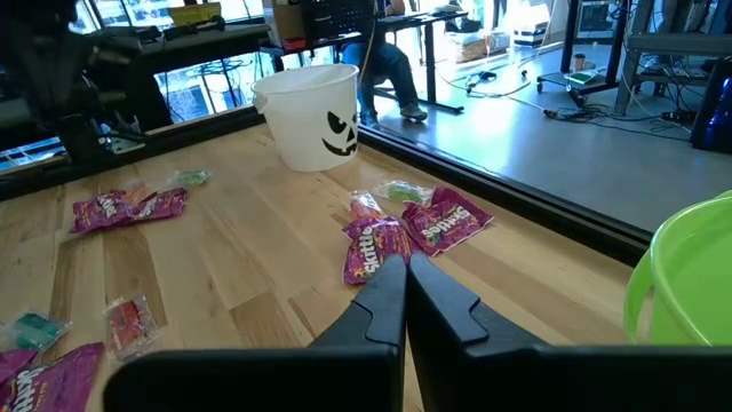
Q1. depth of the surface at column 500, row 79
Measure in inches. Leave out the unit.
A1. 153.5

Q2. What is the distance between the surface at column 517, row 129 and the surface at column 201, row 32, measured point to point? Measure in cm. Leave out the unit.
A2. 244.0

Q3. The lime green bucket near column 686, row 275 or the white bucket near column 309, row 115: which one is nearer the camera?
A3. lime green bucket

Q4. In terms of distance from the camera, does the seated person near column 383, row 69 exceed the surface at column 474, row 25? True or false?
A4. false

